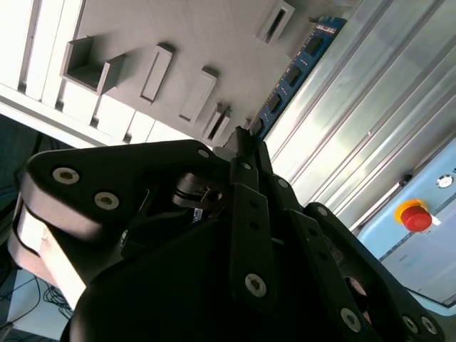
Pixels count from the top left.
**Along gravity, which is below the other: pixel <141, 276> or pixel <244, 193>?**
pixel <244, 193>

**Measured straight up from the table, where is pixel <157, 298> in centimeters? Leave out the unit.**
25.3

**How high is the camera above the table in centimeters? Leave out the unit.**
29.0

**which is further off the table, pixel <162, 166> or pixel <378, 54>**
pixel <162, 166>

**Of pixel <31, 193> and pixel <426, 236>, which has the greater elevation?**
pixel <31, 193>

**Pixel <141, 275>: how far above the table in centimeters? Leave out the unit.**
24.8

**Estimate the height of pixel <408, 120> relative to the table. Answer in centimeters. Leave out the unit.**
0.0

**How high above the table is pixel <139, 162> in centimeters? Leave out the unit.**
20.9

